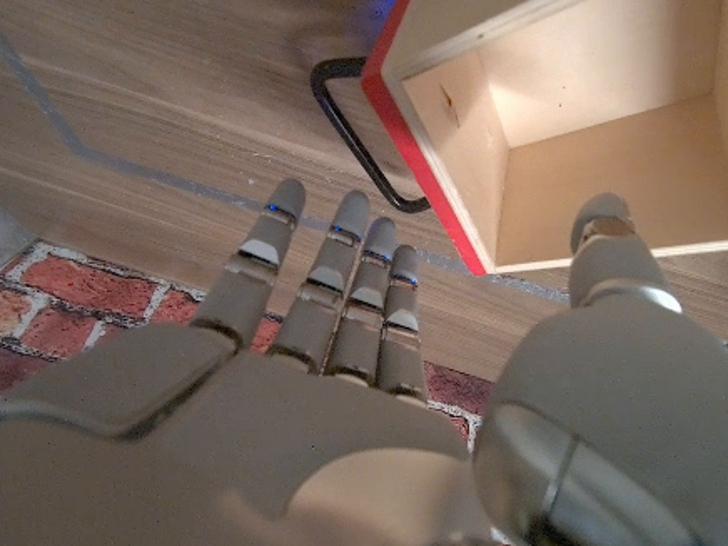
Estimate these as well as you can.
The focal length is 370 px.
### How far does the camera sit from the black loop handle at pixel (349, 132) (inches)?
~8.6 in

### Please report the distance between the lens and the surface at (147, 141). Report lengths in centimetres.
~34.9 cm

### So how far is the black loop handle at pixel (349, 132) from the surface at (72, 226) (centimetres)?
~50.7 cm

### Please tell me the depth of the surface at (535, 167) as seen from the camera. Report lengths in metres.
~0.208 m

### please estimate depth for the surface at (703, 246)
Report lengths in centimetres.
~13.5 cm

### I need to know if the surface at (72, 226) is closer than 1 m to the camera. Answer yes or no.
Yes

